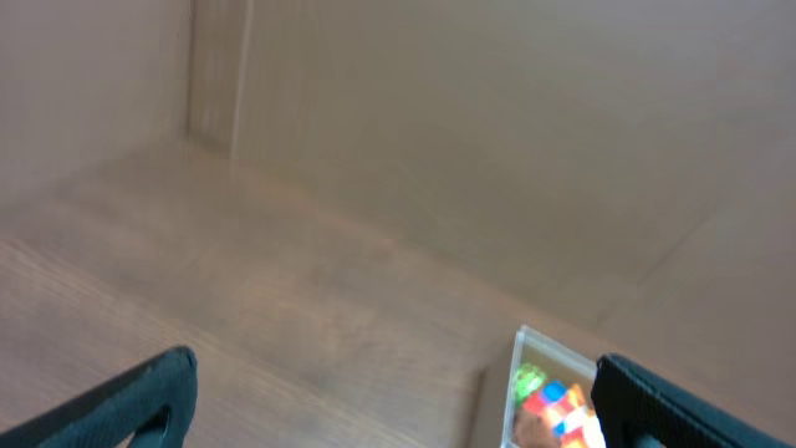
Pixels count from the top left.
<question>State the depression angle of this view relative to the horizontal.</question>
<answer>35°</answer>
